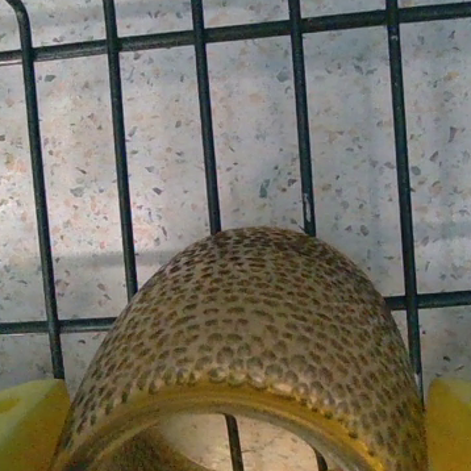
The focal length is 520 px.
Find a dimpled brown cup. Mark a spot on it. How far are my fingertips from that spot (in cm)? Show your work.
Where the fingertips would meet: at (247, 405), depth ≈ 9.3 cm
Dimpled brown cup: at (259, 324), depth ≈ 7.6 cm
Forward = object depth − fingertip depth = 7.6 − 9.3 = -1.7 cm
Right of the fingertips ≈ 0.2 cm
Down from the fingertips ≈ -1.8 cm
Distance = √(forward² + right² + down²) = √((-1.7)² + 0.2² + (-1.8)²) = 2.5 cm
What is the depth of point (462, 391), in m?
0.082
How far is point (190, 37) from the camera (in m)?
0.140
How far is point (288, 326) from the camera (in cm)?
7.6
